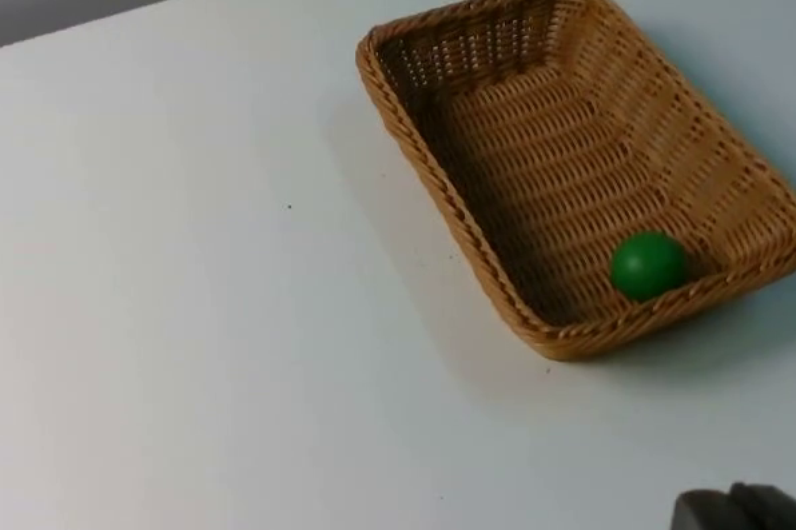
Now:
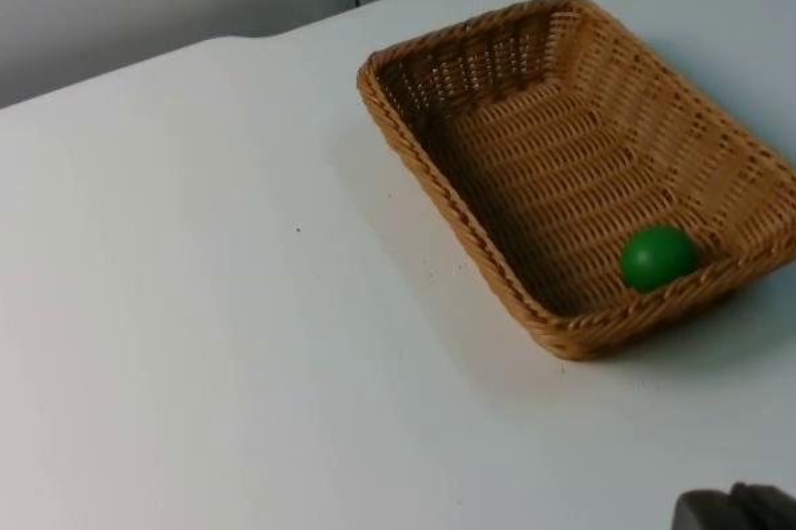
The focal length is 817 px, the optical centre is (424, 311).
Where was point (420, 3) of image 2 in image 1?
out of view
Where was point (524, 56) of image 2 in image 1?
[525, 38]
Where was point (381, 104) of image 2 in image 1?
[380, 85]
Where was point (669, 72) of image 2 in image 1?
[671, 71]
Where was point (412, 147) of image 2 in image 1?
[410, 134]
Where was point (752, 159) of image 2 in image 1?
[746, 170]
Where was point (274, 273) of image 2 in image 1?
[264, 251]
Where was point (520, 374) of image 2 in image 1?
[506, 372]
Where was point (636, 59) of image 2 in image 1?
[639, 54]
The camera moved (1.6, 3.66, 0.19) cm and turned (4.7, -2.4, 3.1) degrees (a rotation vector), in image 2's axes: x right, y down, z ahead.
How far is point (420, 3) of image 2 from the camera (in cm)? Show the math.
In image 1: out of view, so can't triangulate
Estimated depth ≈ 75.8 cm
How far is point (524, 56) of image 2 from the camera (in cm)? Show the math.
In image 1: (525, 38)
Lens distortion: small
Corrected for the turn = (525, 38) rotated by (-4.7, 2.4, -3.1) degrees = (544, 104)
Parallax in y = 104 - 56 = 48 px
Pixels from centre = 104 - 311 = -207 px
Depth = (focal length * move down - pixels from centre * move ahead) / parallax = (817 * 3.66 - (-207) * 0.19) / 48 = (2990.22 - (-39.33)) / 48 = 3029.55 / 48 = 63.1 cm
